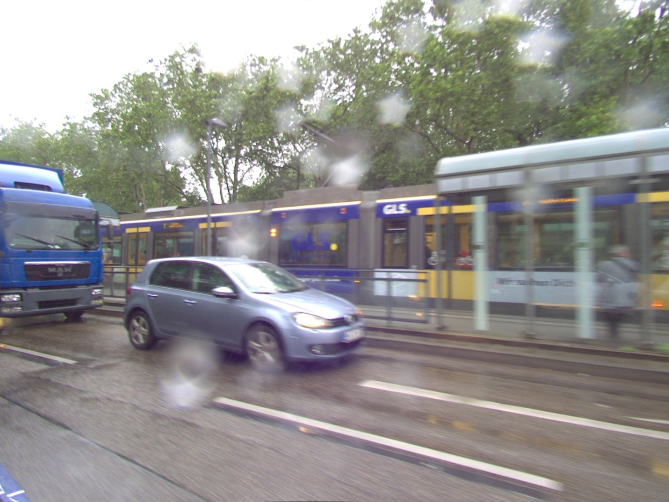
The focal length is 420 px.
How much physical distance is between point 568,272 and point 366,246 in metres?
4.52

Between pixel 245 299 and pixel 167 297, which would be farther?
pixel 167 297

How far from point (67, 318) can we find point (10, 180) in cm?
343

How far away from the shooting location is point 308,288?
6.74 meters

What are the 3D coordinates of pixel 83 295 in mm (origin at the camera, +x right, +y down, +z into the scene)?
(-5795, 1013, 9351)

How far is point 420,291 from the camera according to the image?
1003 centimetres

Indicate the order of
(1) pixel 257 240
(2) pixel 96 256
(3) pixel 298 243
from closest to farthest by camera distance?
1. (2) pixel 96 256
2. (3) pixel 298 243
3. (1) pixel 257 240

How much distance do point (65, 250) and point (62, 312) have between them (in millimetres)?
1342

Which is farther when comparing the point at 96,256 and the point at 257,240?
the point at 257,240

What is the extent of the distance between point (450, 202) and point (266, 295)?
5839 millimetres

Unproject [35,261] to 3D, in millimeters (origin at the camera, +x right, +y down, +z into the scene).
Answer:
(-6308, 213, 8480)

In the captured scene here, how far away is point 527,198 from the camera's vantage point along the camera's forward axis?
7827mm

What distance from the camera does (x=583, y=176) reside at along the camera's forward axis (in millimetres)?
6061

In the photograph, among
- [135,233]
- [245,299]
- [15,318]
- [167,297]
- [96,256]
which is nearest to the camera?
[245,299]

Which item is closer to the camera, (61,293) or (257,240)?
(61,293)

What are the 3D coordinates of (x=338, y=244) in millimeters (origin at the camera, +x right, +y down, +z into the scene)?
(82, -180, 11239)

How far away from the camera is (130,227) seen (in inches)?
626

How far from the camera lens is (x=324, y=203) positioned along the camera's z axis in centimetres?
1173

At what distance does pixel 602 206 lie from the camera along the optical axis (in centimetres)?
834

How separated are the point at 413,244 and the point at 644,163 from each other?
16.7 feet

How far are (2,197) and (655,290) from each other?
11401 millimetres

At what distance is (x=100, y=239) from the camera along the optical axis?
9898mm

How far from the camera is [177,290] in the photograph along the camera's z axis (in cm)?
602
